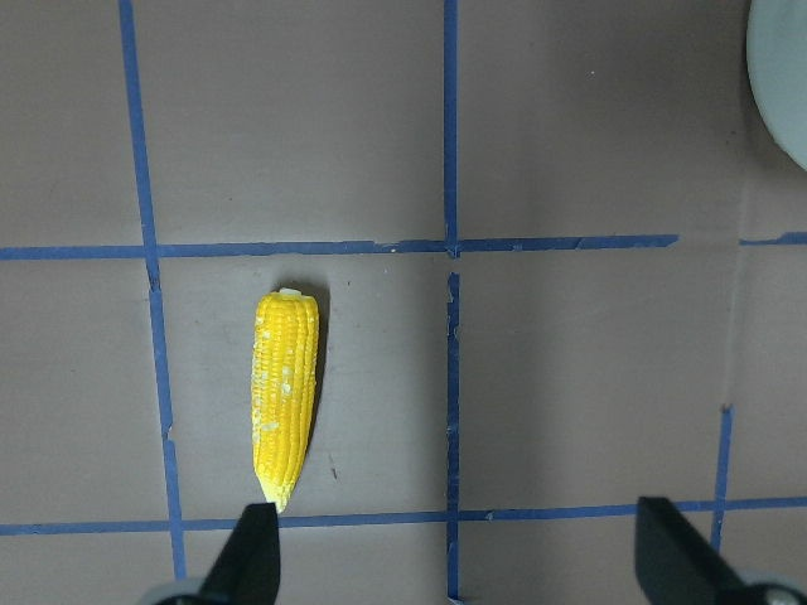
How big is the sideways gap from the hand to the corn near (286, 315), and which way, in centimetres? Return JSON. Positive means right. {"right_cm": -10.3}
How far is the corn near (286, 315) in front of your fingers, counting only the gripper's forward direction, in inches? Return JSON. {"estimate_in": 10.7}
